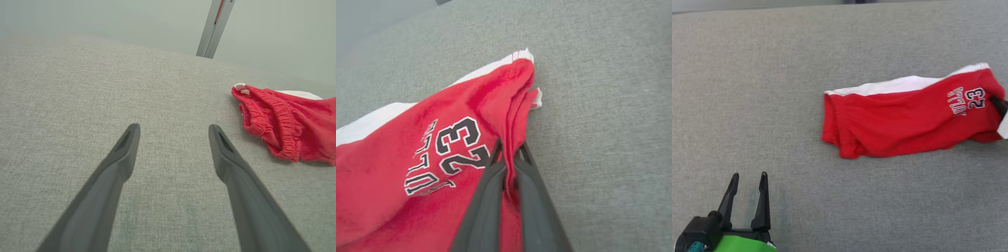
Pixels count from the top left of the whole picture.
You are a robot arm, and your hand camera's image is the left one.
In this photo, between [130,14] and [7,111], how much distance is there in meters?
0.571

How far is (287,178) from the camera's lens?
0.193 m

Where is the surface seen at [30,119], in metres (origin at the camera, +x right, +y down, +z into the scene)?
(-0.150, -0.007, 0.182)

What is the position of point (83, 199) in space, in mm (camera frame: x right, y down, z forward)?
(-30, 26, 62)

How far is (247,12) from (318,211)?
26.57 inches

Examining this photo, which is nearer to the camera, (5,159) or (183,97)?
(5,159)

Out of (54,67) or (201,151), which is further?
(54,67)

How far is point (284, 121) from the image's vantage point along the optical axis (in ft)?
0.666

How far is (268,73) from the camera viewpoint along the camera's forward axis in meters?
0.405

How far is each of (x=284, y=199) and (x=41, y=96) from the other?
0.991 feet

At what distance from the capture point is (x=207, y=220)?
0.496 feet

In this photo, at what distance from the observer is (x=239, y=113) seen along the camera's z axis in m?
0.254

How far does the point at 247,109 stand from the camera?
0.759 feet

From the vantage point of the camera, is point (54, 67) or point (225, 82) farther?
point (225, 82)

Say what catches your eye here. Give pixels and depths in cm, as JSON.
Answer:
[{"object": "metal post", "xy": [214, 28], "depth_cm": 63.9}, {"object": "gathered waistband", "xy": [277, 126], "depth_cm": 20.9}]

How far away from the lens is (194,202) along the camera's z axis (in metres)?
0.159

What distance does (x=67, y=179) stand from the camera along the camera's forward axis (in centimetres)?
15.0

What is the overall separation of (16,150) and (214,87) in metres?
0.278
